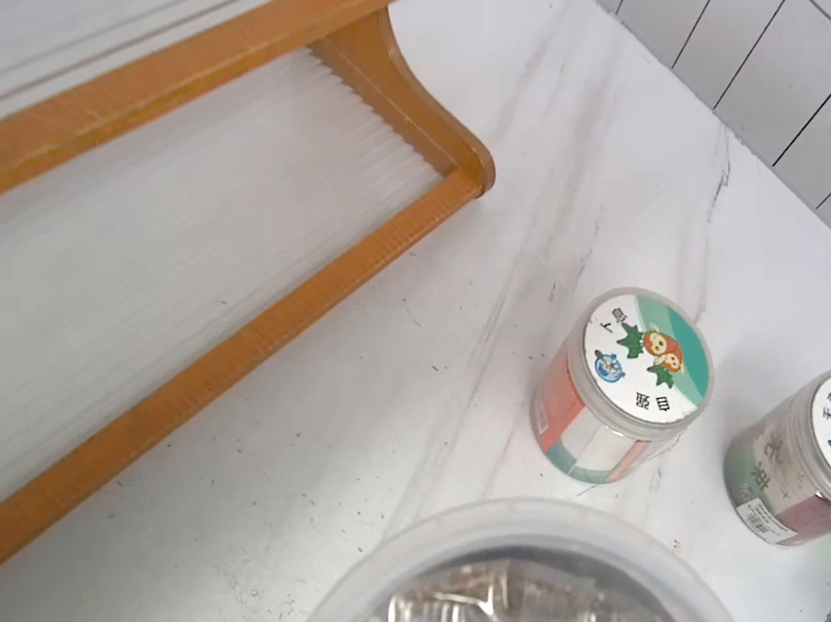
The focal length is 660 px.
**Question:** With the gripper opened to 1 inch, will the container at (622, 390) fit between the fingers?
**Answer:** No

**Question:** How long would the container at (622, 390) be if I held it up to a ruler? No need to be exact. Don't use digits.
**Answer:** Four inches

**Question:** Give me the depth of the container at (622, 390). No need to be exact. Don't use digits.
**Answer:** Thirteen inches

